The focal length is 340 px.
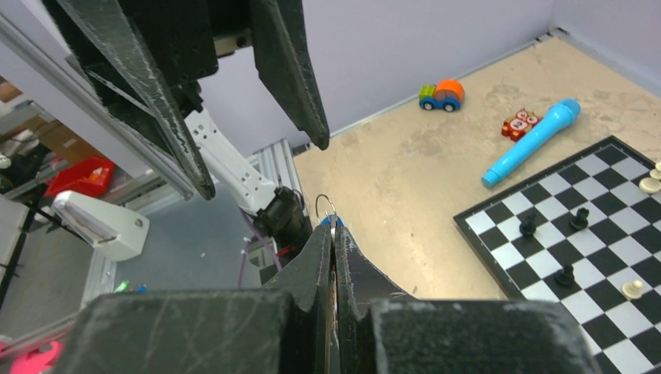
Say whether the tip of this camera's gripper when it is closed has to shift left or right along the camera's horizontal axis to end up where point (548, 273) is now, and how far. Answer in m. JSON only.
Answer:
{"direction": "right", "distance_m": 0.316}

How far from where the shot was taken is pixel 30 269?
2.294m

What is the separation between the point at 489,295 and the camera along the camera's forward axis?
0.526 m

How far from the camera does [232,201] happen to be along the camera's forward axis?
829 millimetres

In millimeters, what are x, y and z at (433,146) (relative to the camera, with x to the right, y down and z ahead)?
(209, -99, 735)

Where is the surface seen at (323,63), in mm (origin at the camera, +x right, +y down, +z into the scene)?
(-30, -293, 774)

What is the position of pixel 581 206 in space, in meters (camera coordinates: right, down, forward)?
(0.392, 0.023, 0.537)

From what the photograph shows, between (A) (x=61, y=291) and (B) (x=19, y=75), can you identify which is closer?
(B) (x=19, y=75)

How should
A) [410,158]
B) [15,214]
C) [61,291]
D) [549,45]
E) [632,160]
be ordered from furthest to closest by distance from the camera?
[15,214] → [61,291] → [549,45] → [410,158] → [632,160]

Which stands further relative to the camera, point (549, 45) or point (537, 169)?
point (549, 45)

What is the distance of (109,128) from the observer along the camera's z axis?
702mm

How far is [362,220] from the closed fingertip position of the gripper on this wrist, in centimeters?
54.2

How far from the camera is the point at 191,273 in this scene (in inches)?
29.19

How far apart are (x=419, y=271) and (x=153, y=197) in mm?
755

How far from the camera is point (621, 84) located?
669 mm

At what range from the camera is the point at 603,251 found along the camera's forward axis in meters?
0.490

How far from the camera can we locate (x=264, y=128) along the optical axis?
0.868 meters

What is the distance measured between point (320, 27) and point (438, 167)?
0.383 meters

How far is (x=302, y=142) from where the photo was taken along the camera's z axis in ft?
3.005

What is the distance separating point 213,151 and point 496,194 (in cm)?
48.1

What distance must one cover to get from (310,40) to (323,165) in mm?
278

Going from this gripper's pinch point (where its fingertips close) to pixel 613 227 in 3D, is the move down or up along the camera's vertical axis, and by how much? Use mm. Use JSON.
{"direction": "down", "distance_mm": 27}

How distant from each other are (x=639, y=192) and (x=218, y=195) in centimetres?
84.5

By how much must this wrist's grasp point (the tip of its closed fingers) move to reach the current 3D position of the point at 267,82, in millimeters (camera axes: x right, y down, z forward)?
(-35, -84, 30)

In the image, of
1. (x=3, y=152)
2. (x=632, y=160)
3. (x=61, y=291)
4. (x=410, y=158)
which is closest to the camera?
(x=632, y=160)

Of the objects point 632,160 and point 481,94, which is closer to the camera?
point 632,160

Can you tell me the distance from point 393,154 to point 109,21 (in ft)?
2.216
